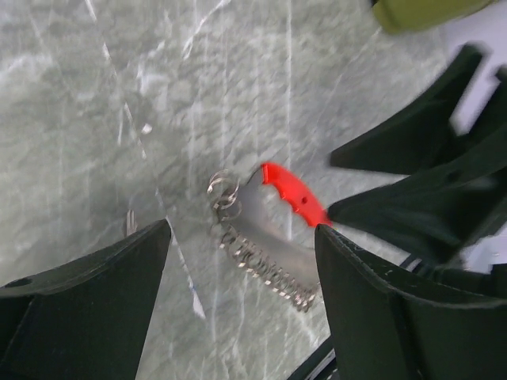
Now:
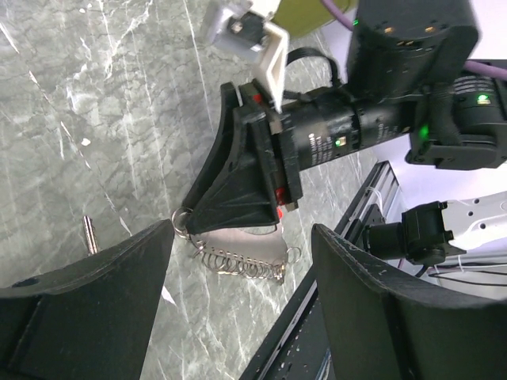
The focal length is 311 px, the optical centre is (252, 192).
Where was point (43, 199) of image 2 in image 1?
[90, 186]
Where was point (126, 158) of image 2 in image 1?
[186, 152]
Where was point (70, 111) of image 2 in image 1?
[137, 92]
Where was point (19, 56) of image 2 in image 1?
[96, 26]
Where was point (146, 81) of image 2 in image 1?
[226, 67]
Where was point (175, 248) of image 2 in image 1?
[217, 259]
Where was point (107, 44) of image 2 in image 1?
[191, 20]
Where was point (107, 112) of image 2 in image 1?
[176, 97]
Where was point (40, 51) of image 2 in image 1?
[119, 23]
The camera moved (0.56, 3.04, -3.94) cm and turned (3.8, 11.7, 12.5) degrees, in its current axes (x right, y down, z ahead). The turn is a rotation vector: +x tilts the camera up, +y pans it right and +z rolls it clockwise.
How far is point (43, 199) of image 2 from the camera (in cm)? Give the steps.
Same point in image 1: (90, 186)
Lens distortion: small
With the camera's turn undone = (90, 186) rotated by (-3.8, -11.7, -12.5) degrees = (3, 255)
Shift in y = 255 - 199 = 56 px
Pixels from centre = 255 - 192 = 63 px
Depth = (focal length * move down - pixels from centre * move ahead) / shift = (311 * 3.04 - 63 * (-3.94)) / 56 = (945.44 - (-248.22)) / 56 = 1193.66 / 56 = 21.3 cm
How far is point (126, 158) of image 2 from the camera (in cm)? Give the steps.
Same point in image 1: (186, 152)
Lens distortion: small
With the camera's turn undone = (186, 152) rotated by (-3.8, -11.7, -12.5) degrees = (111, 194)
Shift in y = 194 - 158 = 36 px
Pixels from centre = 194 - 192 = 2 px
Depth = (focal length * move down - pixels from centre * move ahead) / shift = (311 * 3.04 - 2 * (-3.94)) / 36 = (945.44 - (-7.88)) / 36 = 953.32 / 36 = 26.5 cm
